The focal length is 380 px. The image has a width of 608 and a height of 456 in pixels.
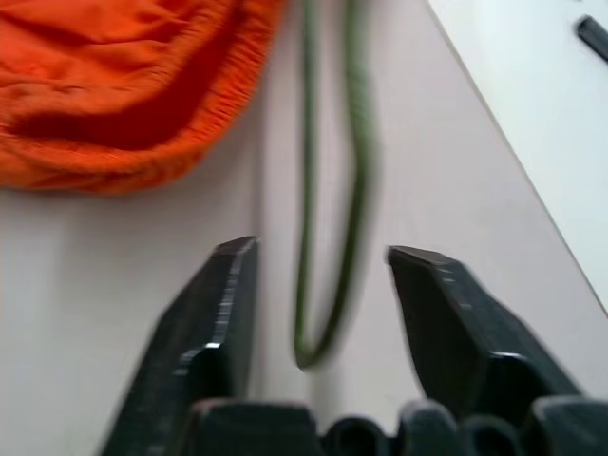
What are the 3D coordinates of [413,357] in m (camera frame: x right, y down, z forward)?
(0.025, 0.029, 0.083)

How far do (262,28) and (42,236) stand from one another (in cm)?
12.7

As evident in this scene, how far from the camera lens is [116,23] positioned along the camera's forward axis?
0.16 meters

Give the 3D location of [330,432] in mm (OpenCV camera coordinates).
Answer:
(5, 34, 61)

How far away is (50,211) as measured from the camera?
0.491 ft

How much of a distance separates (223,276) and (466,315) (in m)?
0.04

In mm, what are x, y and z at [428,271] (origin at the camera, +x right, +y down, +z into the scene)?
(26, 9, 76)

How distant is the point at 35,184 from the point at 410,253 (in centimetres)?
12.7

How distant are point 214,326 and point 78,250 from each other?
116 millimetres

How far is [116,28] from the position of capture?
6.27 inches

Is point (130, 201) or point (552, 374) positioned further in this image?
point (130, 201)

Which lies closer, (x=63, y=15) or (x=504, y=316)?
(x=504, y=316)

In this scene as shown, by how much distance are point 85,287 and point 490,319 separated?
0.14m

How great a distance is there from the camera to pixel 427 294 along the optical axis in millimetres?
77

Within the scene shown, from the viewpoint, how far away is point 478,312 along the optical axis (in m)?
0.07

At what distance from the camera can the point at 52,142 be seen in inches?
5.10

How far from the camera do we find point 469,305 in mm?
67

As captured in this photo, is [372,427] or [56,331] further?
[56,331]

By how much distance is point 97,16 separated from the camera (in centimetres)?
15.8

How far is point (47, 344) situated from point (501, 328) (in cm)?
14.7

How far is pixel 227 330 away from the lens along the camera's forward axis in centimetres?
6.2
